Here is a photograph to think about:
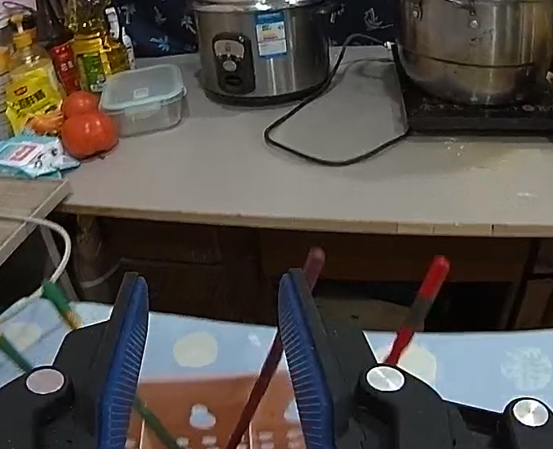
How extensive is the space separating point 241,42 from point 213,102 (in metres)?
0.156

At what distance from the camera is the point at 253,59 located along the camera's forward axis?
78.3 cm

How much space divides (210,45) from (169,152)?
20.9 cm

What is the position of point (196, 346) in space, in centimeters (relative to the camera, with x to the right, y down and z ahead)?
(-7.6, 12.1, 47.4)

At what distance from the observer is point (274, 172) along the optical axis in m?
0.666

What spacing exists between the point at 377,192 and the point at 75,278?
55.4 centimetres

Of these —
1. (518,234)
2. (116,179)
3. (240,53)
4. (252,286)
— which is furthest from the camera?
(252,286)

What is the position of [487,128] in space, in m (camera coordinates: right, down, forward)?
(0.320, -0.135, 0.682)

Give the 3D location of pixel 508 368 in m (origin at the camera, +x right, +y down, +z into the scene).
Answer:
(0.215, 0.136, 0.405)

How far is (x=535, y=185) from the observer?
0.587 m

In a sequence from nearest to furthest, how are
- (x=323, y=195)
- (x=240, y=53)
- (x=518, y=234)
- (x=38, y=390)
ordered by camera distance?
(x=38, y=390)
(x=518, y=234)
(x=323, y=195)
(x=240, y=53)

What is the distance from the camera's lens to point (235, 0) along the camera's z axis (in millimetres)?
739

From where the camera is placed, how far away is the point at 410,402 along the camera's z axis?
0.252 feet

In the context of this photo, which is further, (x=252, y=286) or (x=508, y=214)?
(x=252, y=286)

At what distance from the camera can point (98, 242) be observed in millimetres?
855

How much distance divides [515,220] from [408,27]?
1.081ft

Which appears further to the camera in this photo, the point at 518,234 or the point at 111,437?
the point at 518,234

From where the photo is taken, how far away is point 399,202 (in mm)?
591

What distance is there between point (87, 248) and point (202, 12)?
0.465 m

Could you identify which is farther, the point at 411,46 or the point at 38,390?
the point at 411,46

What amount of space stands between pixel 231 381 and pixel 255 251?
53.8 centimetres

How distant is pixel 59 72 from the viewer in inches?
36.40

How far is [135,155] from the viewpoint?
29.44 inches
